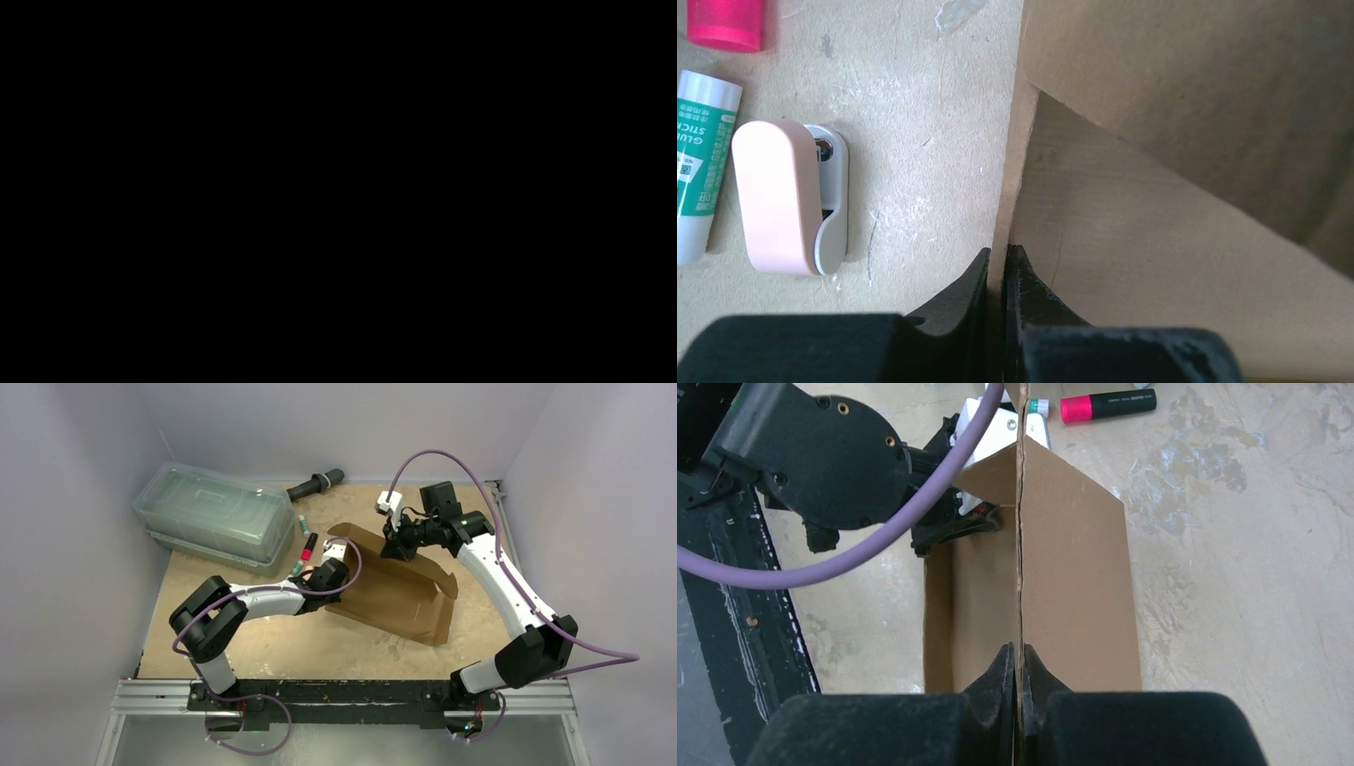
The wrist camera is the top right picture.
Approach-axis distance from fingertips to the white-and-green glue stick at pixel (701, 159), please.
2.5 centimeters in the pointing direction.
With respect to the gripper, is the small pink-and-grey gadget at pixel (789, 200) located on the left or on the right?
I'm going with left.
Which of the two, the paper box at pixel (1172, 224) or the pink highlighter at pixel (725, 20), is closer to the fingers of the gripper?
Closest is the paper box.
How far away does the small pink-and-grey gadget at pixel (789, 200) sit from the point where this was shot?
12.7 centimeters or so.
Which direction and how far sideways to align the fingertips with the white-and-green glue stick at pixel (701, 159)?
Something like 12.7 centimeters left.
